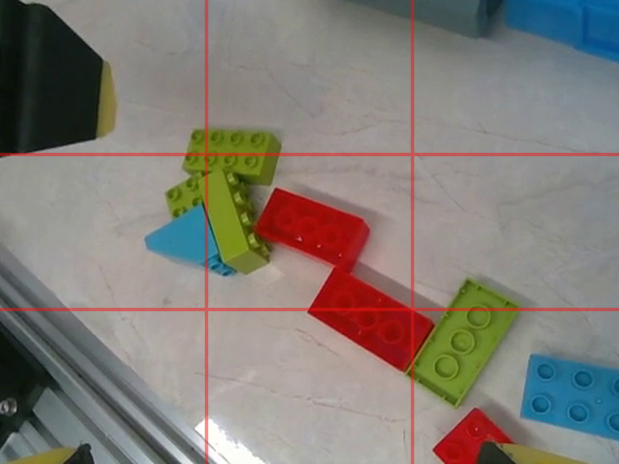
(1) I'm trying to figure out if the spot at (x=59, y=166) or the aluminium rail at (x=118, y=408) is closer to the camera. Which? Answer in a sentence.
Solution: Of the two, the spot at (x=59, y=166) and the aluminium rail at (x=118, y=408), the one nearest the camera is the aluminium rail at (x=118, y=408).
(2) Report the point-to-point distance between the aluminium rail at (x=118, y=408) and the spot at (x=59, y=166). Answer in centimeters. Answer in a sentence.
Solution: The Euclidean distance from the aluminium rail at (x=118, y=408) to the spot at (x=59, y=166) measures 21.8 cm.
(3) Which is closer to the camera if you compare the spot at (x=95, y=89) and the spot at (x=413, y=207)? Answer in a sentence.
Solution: Between the spot at (x=95, y=89) and the spot at (x=413, y=207), the one more in the foreground is the spot at (x=95, y=89).
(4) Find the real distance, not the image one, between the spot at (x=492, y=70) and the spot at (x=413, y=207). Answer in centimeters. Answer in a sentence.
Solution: As the crow flies, the spot at (x=492, y=70) to the spot at (x=413, y=207) is 9.8 cm.
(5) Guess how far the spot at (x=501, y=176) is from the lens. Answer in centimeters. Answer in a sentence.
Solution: In camera coordinates, the spot at (x=501, y=176) has a depth of 32.1 cm.
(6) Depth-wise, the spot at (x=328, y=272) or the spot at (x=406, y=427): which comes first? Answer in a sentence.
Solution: Weighing the spot at (x=328, y=272) against the spot at (x=406, y=427) for camera distance, the nearer is the spot at (x=406, y=427).
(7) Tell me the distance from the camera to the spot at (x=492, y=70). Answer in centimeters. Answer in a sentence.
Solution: The depth of the spot at (x=492, y=70) is 34.5 cm.
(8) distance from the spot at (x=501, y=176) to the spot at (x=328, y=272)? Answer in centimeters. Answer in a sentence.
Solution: Measured in 3D, the distance from the spot at (x=501, y=176) to the spot at (x=328, y=272) is 11.5 cm.
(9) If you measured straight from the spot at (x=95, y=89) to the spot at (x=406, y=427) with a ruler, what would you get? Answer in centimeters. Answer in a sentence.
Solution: Taking depth into account, the spot at (x=95, y=89) and the spot at (x=406, y=427) are 23.2 cm apart.
